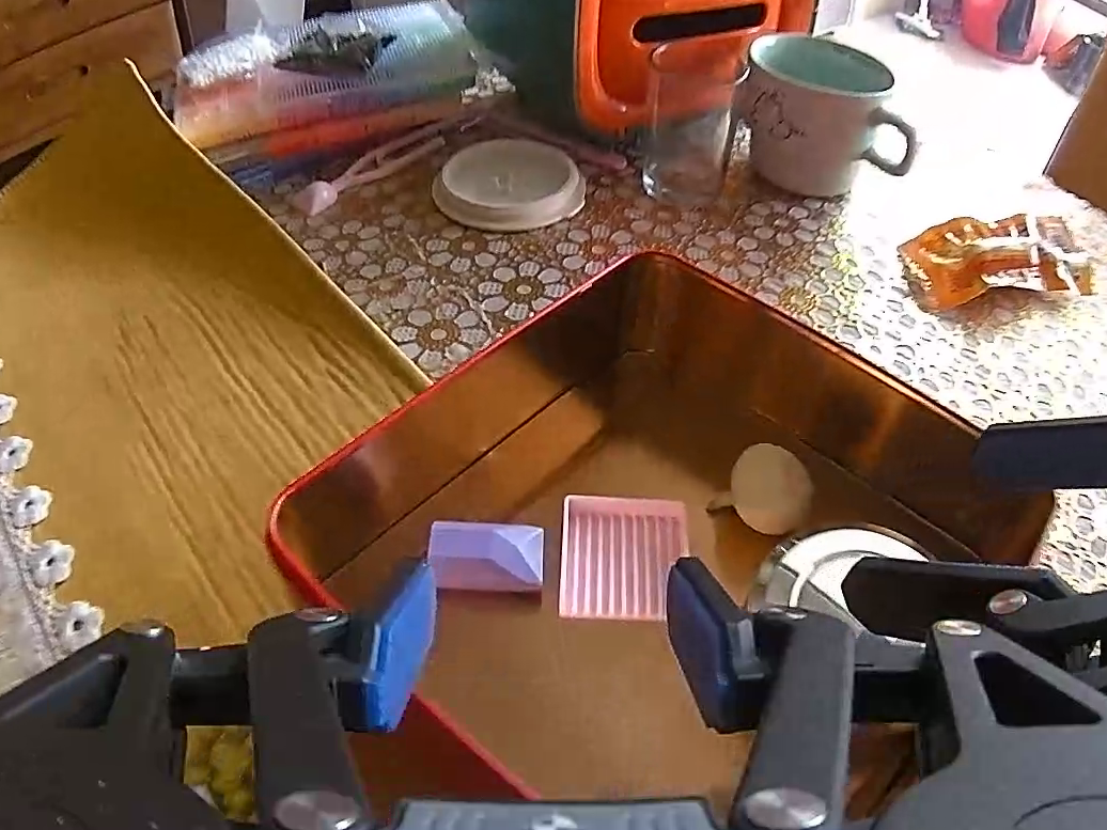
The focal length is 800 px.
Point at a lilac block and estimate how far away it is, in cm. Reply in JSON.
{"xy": [486, 556], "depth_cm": 25.0}
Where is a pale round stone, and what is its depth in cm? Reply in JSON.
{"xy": [769, 488], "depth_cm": 26.7}
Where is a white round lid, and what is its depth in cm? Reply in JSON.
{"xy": [510, 184], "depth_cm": 42.9}
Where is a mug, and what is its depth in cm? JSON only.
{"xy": [823, 112], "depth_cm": 39.1}
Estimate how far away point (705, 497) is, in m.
0.289
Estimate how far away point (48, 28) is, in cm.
109.9
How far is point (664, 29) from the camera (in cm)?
41.8
